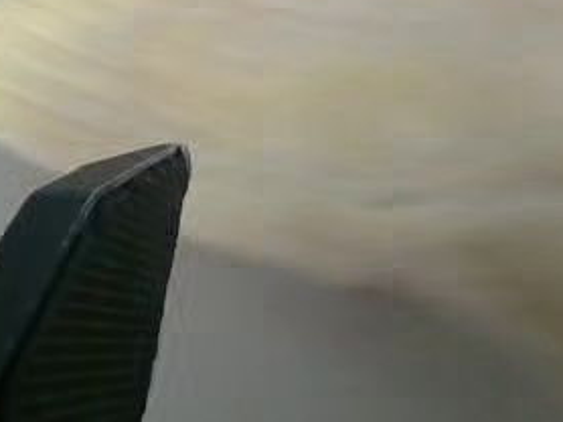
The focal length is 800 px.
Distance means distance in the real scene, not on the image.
<question>how far apart the spot at pixel <98, 258> and the spot at pixel <158, 179>
Roughly is fine.</question>
<answer>approximately 2 centimeters</answer>
<question>Can you tell how far the spot at pixel <45, 333> is from the camera? Roughly is fine.</question>
<answer>approximately 7 centimeters</answer>
<question>In this picture, how far from the camera is the spot at pixel <98, 258>? Roughly is fine.</question>
<answer>approximately 8 centimeters</answer>
<question>Compute the depth of the spot at pixel <158, 179> in camera coordinates. Roughly is fine.</question>
<answer>approximately 10 centimeters</answer>
<question>Estimate how far from the lens the spot at pixel <104, 319> is. Roughly is fine.</question>
<answer>approximately 8 centimeters</answer>
